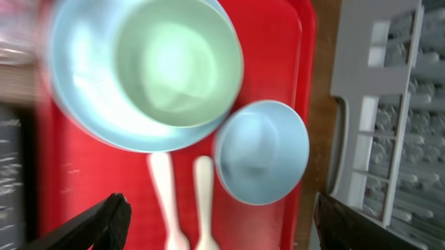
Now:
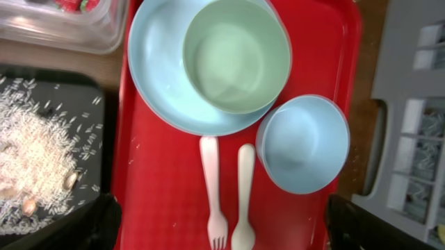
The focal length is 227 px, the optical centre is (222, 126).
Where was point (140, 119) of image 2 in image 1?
[73, 141]
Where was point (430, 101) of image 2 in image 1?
[384, 97]
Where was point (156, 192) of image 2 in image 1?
hidden
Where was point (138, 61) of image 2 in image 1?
[61, 72]
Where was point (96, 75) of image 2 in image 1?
[7, 91]
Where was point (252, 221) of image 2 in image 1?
[215, 236]
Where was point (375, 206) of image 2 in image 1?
hidden
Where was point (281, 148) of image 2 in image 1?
[241, 156]
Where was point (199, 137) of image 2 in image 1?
[147, 154]
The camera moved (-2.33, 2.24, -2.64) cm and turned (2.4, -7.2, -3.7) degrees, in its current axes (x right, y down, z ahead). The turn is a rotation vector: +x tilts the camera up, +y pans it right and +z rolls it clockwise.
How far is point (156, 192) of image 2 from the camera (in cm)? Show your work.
In image 1: hidden, so can't triangulate
Depth by eye ≈ 27.6 cm
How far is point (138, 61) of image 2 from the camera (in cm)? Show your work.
In image 1: (61, 72)
Lens distortion: small
With the camera's turn undone = (61, 72) rotated by (-2.4, 7.2, 3.7) degrees = (105, 77)
Parallax in x = 105 − 138 = -33 px
Pixels from centre = 105 − 222 = -117 px
Depth = (focal length × move right − pixels from centre × move ahead) ÷ parallax = (227 × (-2.33) − (-117) × (-2.64)) ÷ (-33) = (-528.91 − 308.88) ÷ (-33) = -837.79 ÷ (-33) = 25.4 cm
